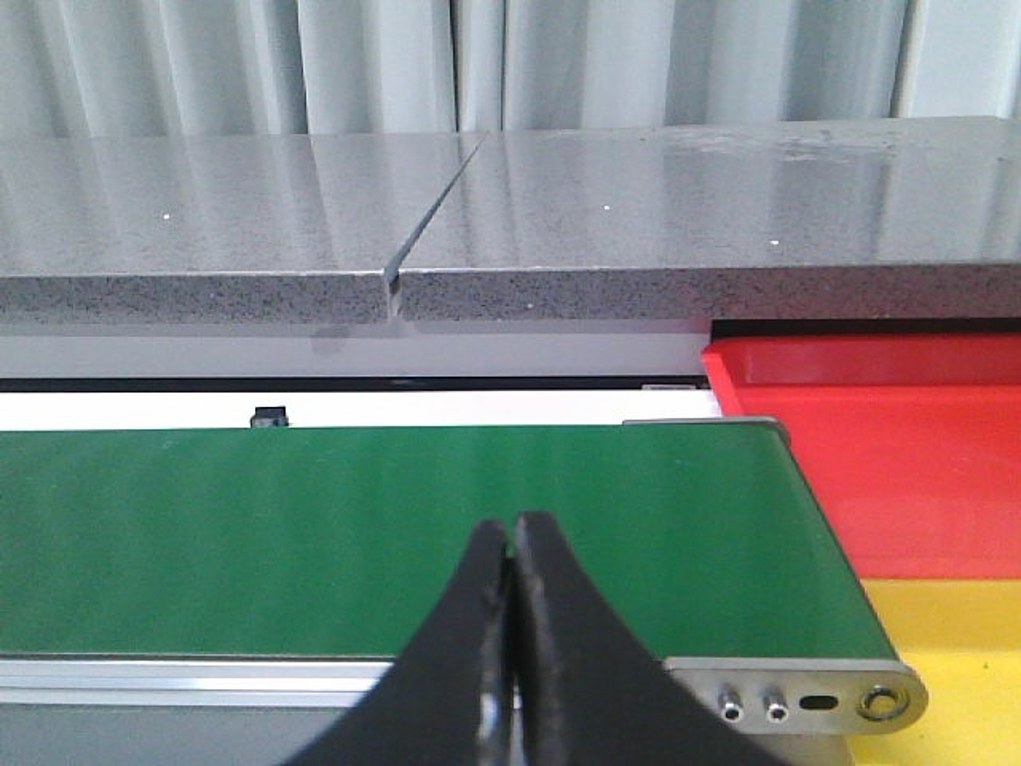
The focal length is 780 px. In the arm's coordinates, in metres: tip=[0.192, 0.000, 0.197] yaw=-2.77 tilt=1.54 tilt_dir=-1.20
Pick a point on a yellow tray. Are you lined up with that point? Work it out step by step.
Yellow tray: at (954, 629)
Going straight down, the gripper lands: below the picture
Error right in the picture ≈ 0.180 m
Error up in the picture ≈ 0.172 m
Picture right, in the arm's axes = (cos(yaw), sin(yaw)) = (cos(-2.77), sin(-2.77)) = (-0.932, -0.363)
Picture up, in the arm's axes = (-sin(yaw), cos(yaw)) = (0.363, -0.932)
Move = error right × picture right + error up × picture up = 0.180 × (-0.932, -0.363) + 0.172 × (0.363, -0.932) = (-0.105, -0.226) m
New position = tip + move = (0.192, 0.000) + (-0.105, -0.226) = (0.087, -0.226) m
Length of the move = √((-0.105)² + (-0.226)²) = 0.249 m
Lined up (within 0.02 m)? 0.249 ≥ 0.02, so no
